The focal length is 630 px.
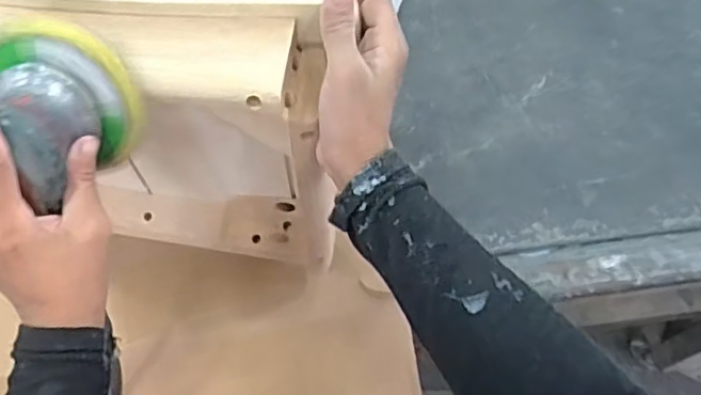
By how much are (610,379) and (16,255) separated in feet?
1.043

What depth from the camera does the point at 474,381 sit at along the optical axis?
373mm

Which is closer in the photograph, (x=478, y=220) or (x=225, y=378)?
(x=225, y=378)

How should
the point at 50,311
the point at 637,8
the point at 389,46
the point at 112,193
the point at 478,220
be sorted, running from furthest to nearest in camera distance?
the point at 637,8
the point at 478,220
the point at 112,193
the point at 389,46
the point at 50,311

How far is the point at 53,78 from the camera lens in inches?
13.74

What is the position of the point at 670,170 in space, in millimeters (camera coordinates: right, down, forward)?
(371, -36, 821)

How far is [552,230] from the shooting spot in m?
0.779

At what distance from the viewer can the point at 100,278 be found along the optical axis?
34.3 centimetres

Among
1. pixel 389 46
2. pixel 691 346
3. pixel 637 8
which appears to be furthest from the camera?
pixel 691 346

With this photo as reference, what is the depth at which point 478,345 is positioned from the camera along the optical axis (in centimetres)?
36.7

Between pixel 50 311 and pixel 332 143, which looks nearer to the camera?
pixel 50 311

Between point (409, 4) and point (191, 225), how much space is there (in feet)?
1.632

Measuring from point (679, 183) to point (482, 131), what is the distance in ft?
0.744

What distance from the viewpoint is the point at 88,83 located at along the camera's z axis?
35.6 centimetres

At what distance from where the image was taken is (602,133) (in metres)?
0.843

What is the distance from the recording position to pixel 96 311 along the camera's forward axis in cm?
33.9

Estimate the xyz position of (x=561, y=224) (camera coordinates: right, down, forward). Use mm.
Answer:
(238, 29, 786)

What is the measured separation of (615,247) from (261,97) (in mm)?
553

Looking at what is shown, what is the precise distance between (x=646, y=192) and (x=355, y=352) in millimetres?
395

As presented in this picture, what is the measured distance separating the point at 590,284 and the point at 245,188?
1.301 feet

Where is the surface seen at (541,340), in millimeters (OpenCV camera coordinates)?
(98, 75, 363)

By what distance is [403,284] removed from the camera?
384 mm

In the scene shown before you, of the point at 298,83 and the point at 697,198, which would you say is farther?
the point at 697,198
